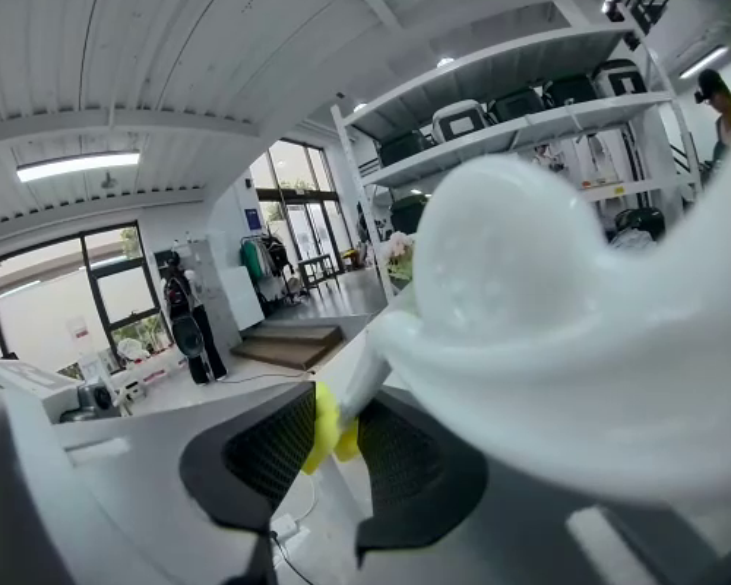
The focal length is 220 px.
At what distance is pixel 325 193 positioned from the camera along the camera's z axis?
5.79m

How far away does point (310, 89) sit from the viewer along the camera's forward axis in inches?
68.49

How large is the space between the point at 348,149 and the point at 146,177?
3.14 m

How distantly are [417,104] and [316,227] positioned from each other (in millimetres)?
4744

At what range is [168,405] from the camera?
1.79 m

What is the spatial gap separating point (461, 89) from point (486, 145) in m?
0.42

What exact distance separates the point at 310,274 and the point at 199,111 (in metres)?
3.82

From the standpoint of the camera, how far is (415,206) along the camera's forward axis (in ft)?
4.46

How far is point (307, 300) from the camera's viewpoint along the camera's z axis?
4.16 meters

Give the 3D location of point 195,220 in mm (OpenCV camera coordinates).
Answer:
(-2916, -1238, 3020)

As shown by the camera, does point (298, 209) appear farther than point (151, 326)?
Yes

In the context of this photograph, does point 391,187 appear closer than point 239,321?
Yes

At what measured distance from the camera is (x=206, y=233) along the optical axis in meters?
3.12

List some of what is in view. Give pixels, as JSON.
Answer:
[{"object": "brush", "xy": [560, 323]}]

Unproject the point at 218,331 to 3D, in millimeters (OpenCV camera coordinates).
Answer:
(-2259, 631, 2957)

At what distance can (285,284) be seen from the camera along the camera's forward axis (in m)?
4.28

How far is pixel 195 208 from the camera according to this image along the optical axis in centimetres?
302.2

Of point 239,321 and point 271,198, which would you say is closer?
point 239,321
